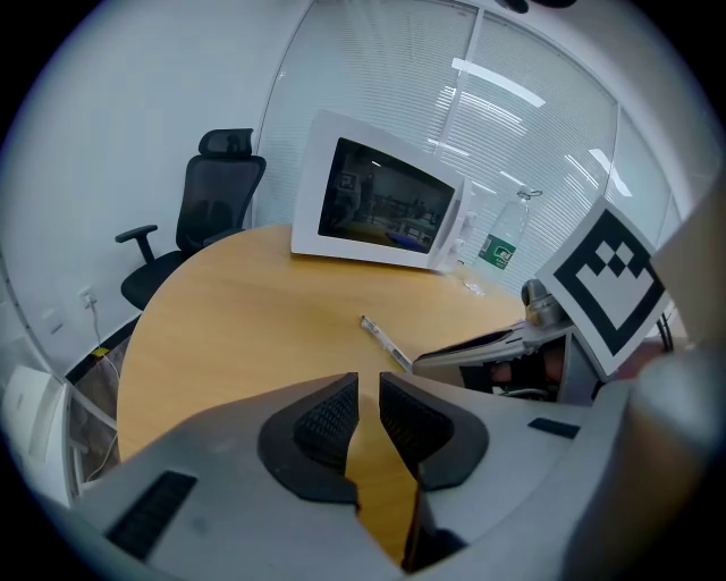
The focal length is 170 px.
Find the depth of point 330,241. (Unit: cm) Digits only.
30.5
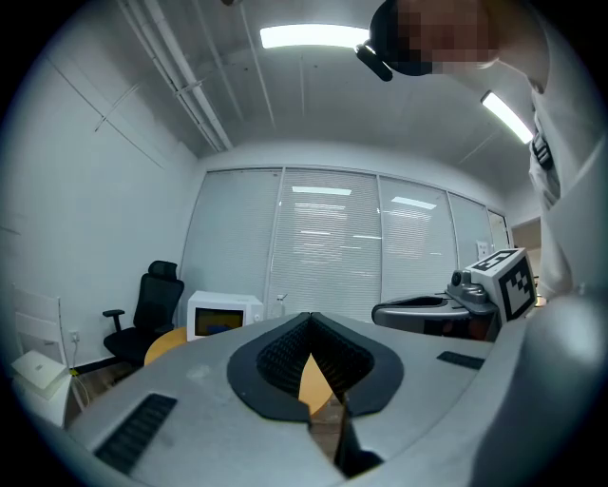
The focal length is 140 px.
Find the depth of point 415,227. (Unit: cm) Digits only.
130.4
